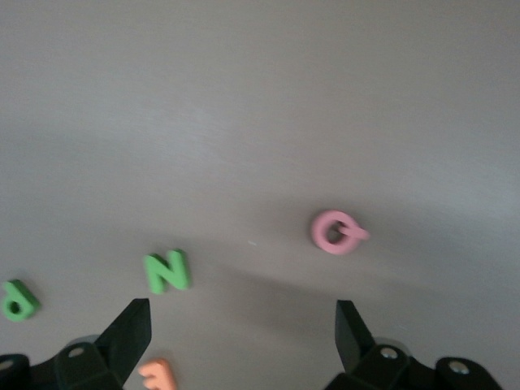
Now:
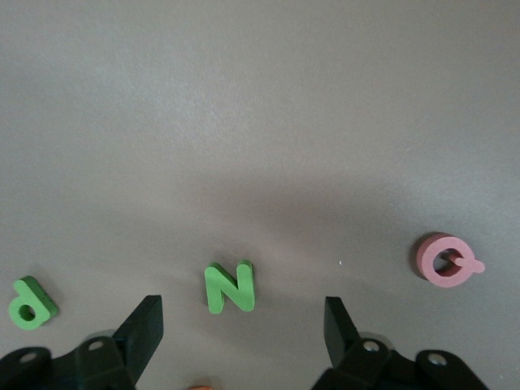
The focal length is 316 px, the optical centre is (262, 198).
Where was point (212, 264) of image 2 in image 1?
[151, 254]
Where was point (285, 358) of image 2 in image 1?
[219, 327]
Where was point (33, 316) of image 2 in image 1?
[20, 310]
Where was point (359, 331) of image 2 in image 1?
[275, 297]
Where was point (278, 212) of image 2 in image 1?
[196, 207]
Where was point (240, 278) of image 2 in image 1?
[173, 263]
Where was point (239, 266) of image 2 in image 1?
[171, 253]
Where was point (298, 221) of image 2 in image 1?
[213, 212]
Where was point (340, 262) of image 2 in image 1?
[250, 242]
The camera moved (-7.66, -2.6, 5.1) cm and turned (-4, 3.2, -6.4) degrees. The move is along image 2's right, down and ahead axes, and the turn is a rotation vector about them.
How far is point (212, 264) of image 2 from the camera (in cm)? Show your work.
Match in image 1: (151, 254)
Lens distortion: small
With the camera's turn undone = (151, 254) rotated by (4, -3.2, 6.4) degrees = (127, 219)
Disparity in x = 127 - 212 = -85 px
Pixels from centre = 127 - 262 = -135 px
Depth = (focal length * move right - pixels from centre * move ahead) / disparity = (316 * (-7.66) - (-135) * 5.1) / (-85) = (-2420.56 - (-688.5)) / (-85) = -1732.06 / (-85) = 20.4 cm
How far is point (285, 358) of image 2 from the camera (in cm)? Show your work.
Match in image 1: (219, 327)
Lens distortion: small
With the camera's turn undone = (219, 327) rotated by (4, -3.2, 6.4) degrees = (189, 297)
Disparity in x = 189 - 285 = -96 px
Pixels from centre = 189 - 262 = -73 px
Depth = (focal length * move right - pixels from centre * move ahead) / disparity = (316 * (-7.66) - (-73) * 5.1) / (-96) = (-2420.56 - (-372.3)) / (-96) = -2048.26 / (-96) = 21.3 cm
